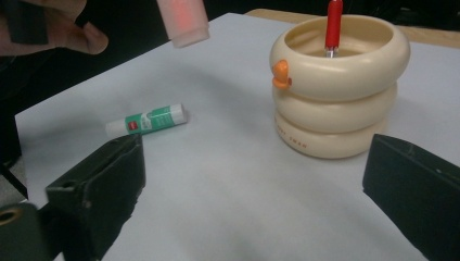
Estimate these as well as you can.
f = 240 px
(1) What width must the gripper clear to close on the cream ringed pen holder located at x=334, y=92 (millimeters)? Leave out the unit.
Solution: 95
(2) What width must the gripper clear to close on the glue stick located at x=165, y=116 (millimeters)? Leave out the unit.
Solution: 24
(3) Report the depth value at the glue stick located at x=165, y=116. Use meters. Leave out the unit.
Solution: 0.284
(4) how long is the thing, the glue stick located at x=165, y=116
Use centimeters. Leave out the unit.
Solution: 9.6
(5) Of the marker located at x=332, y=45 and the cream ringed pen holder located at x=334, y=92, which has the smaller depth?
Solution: cream ringed pen holder
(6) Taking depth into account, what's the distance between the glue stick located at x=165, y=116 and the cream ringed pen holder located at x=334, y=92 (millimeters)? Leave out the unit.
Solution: 193
